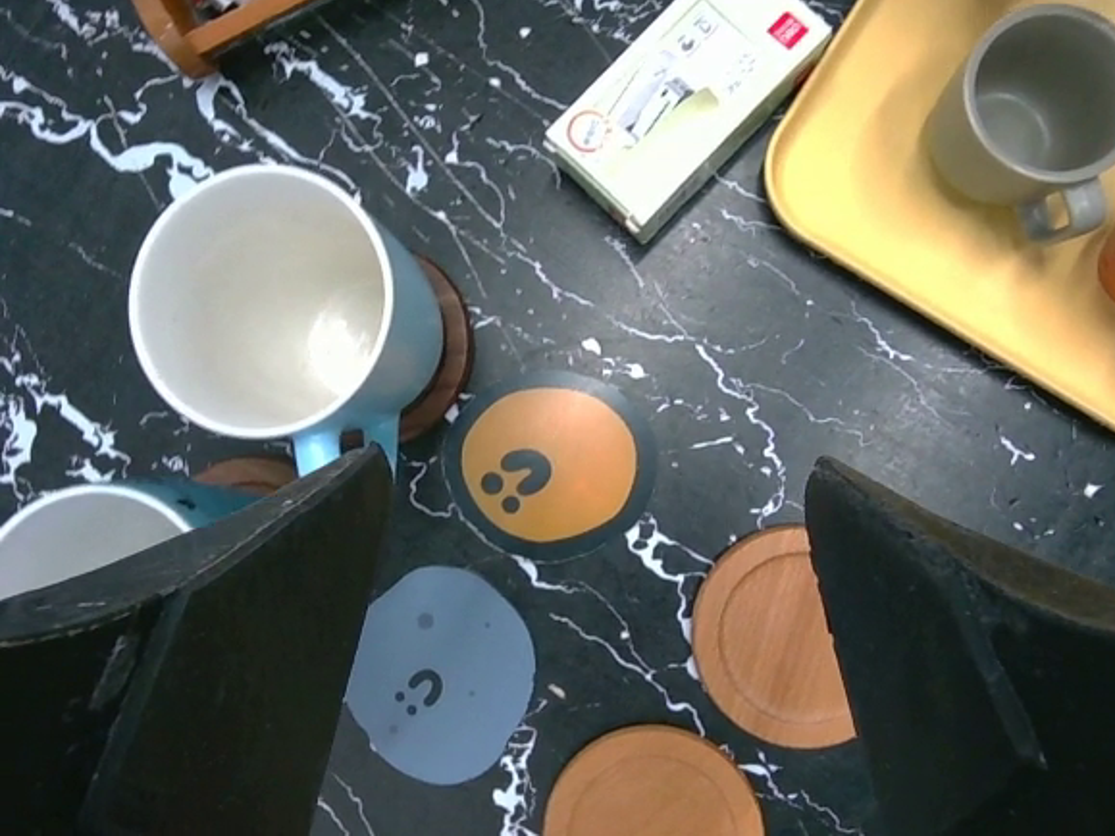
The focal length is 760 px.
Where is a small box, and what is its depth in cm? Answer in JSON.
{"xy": [684, 85], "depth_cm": 29.8}
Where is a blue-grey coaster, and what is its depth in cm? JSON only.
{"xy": [445, 673], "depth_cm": 31.9}
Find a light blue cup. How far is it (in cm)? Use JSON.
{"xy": [272, 307], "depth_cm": 28.8}
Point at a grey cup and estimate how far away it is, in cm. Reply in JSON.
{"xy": [1031, 104], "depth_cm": 31.2}
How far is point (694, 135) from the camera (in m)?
0.297
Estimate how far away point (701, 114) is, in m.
0.297
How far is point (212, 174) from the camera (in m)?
0.343
